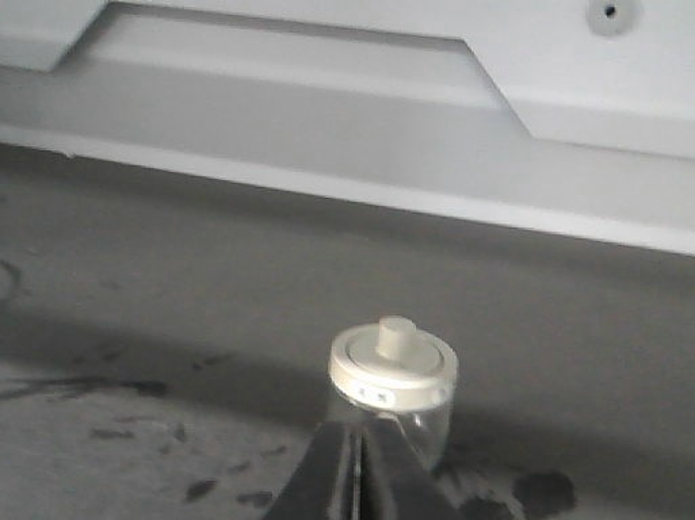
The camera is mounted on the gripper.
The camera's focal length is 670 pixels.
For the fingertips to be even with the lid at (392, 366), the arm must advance 26.4 cm.
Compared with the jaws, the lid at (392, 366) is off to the right.
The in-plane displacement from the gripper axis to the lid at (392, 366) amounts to 2.0 cm to the right and 11.1 cm down.
